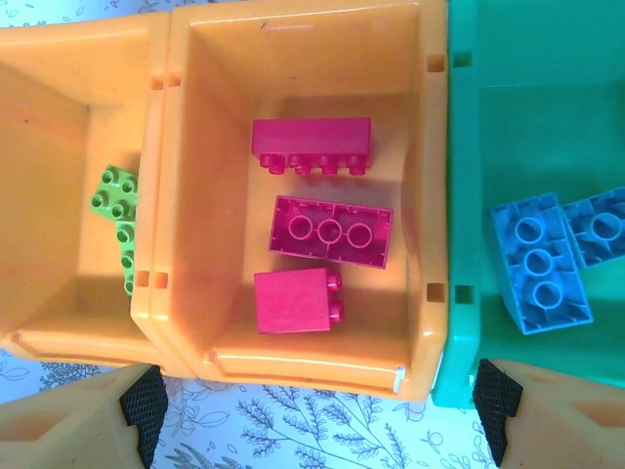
Input: If you push the blue lego seen at 543,293 sideways from its right side, as seen from the camera, does it move toward the gripper or away from the gripper?
Output: Toward the gripper
Input: With the camera held level facing north, which way from centre lies the blue lego seen at 543,293, west or east?
Output: East
